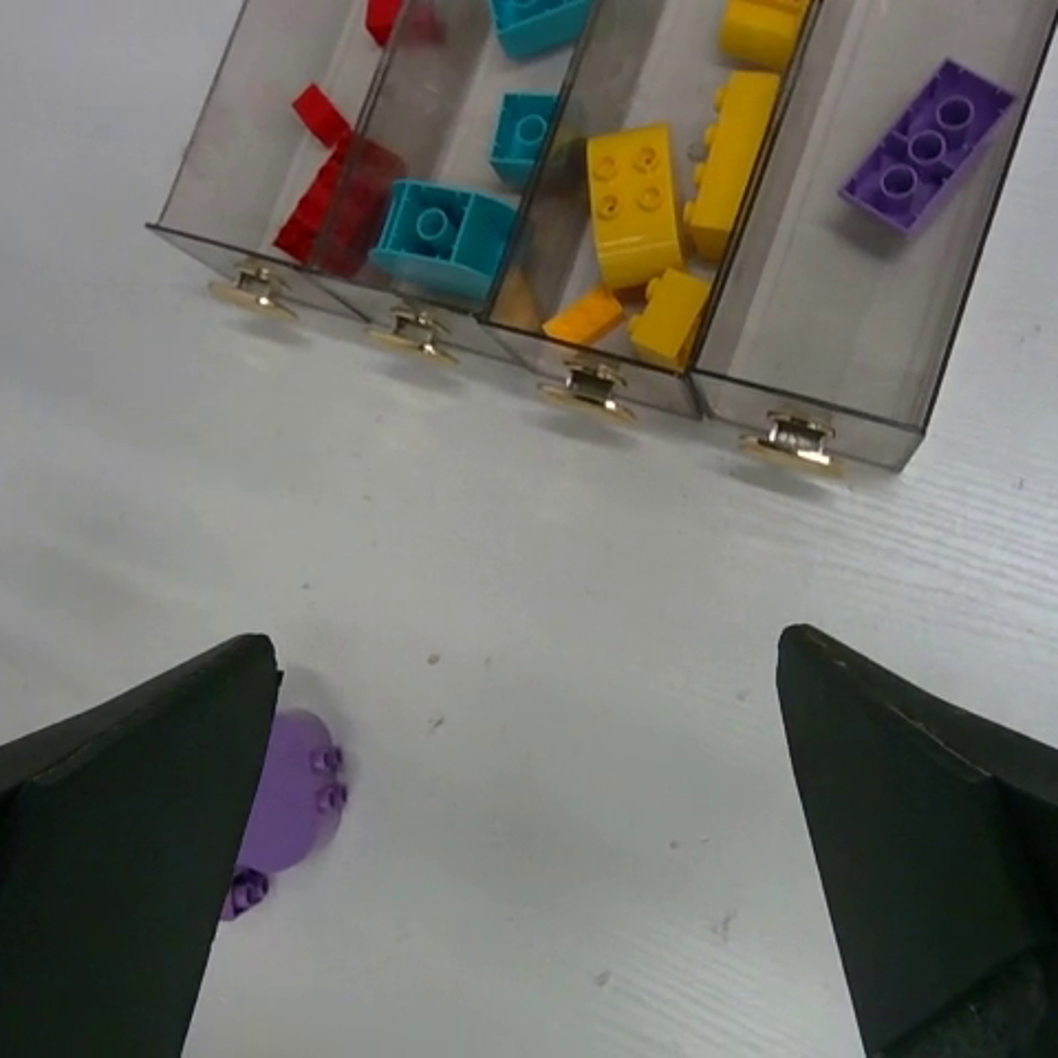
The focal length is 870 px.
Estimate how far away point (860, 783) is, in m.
0.109
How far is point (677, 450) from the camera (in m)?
0.355
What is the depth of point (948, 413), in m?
0.329
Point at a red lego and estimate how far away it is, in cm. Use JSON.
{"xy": [314, 104], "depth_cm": 40.4}
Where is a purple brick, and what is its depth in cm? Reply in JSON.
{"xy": [915, 166], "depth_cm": 32.1}
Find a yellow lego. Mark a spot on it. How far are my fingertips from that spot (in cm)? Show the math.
Where the fingertips would meet: pixel (524, 648), depth ≈ 14.9 cm
Yellow lego: pixel (627, 164), depth ≈ 33.1 cm
Ahead = object depth - fingertip depth = 33.1 - 14.9 = 18.2 cm
Right of the fingertips ≈ 3.3 cm
Down from the fingertips ≈ -16.1 cm
Total distance = √(ahead² + right² + down²) = √(18.2² + 3.3² + (-16.1)²) = 24.5 cm
